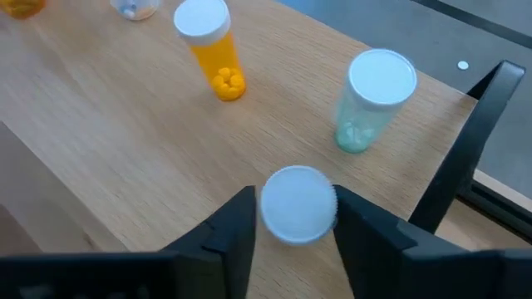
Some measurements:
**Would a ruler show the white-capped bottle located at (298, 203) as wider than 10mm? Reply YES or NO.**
YES

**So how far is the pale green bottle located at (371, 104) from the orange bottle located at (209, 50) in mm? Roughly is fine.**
roughly 81mm

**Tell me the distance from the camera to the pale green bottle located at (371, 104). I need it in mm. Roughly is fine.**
roughly 104mm

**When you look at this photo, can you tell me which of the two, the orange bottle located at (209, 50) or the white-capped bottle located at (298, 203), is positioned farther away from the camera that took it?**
the orange bottle

